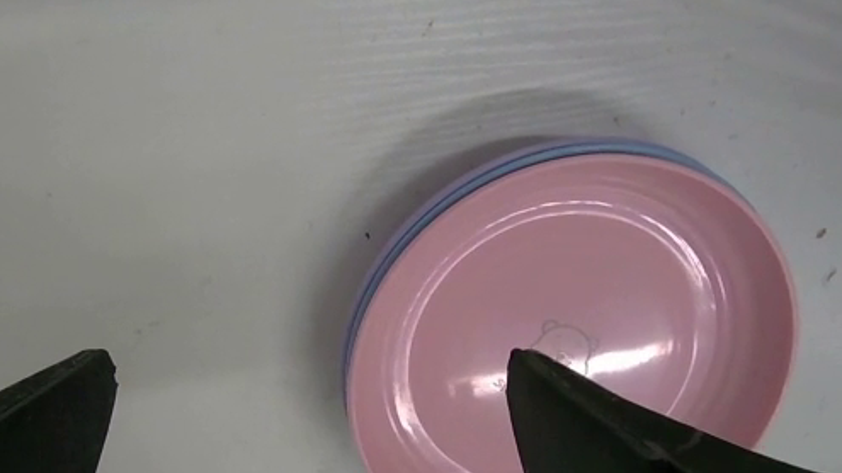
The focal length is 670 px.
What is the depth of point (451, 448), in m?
0.327
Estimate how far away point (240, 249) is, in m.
0.285
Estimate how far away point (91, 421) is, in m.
0.138
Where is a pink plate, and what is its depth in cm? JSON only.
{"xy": [626, 266], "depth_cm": 29.1}
